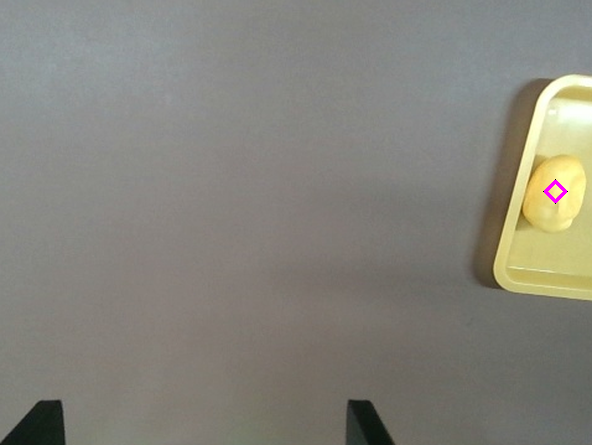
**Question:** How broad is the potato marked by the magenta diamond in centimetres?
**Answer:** Approximately 6.5cm.

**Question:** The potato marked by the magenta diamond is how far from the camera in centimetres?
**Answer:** Approximately 55.7cm.

